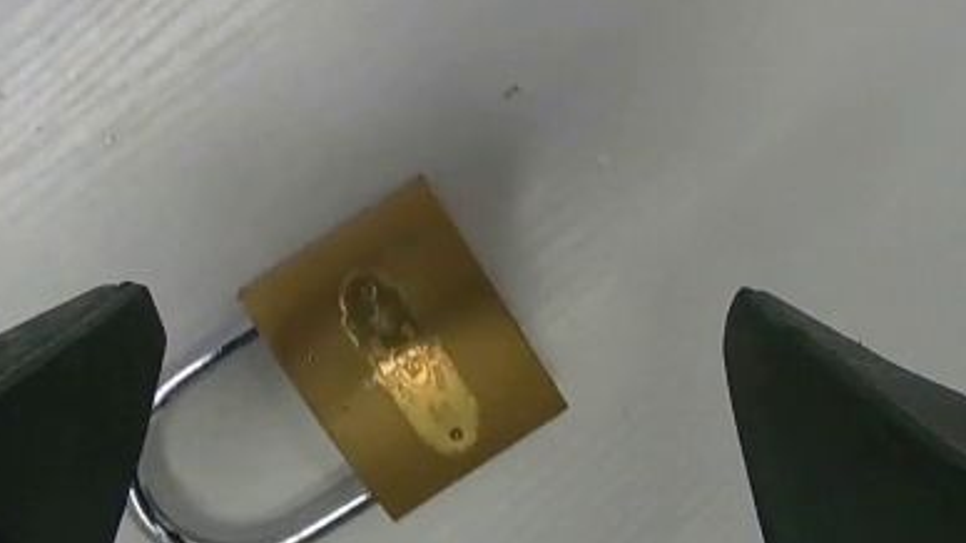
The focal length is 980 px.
Query: 2 centimetres forward along the gripper axis — would that still leave it short of the brass padlock?
A) No
B) Yes
Result: B)
Query: How far should the hand move laterally to line up with the brass padlock?
Result: 1.5 centimetres to the left.
